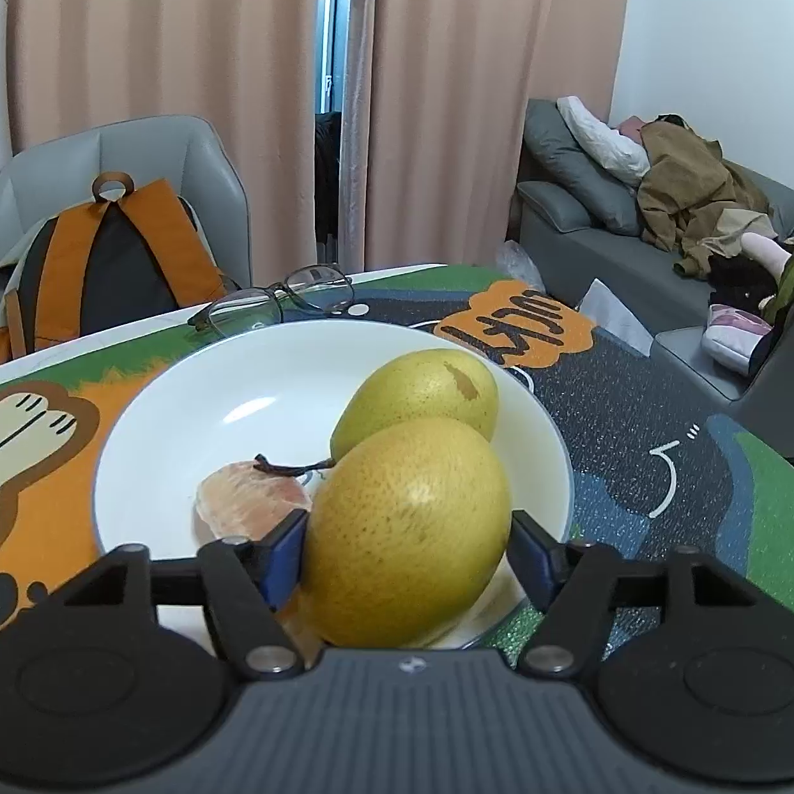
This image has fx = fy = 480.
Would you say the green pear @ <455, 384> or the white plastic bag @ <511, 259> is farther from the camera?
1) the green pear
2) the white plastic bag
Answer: 2
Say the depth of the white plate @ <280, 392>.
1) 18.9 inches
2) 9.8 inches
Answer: 2
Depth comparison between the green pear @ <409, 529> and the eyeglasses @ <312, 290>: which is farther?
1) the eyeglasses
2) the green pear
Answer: 1
